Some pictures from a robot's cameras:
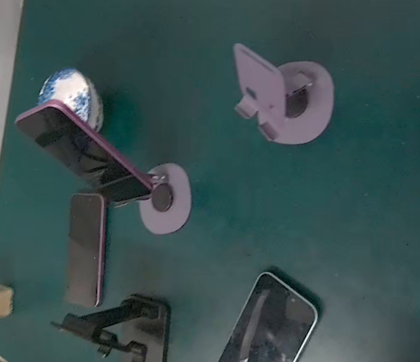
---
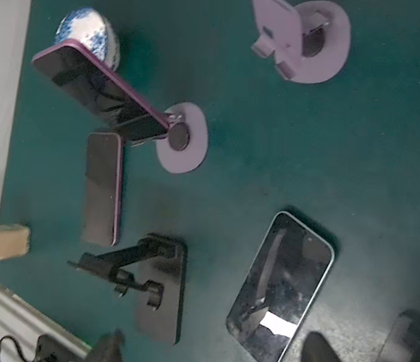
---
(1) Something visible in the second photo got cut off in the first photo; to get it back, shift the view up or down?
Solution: down
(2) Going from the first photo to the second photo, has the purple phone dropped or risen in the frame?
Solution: risen
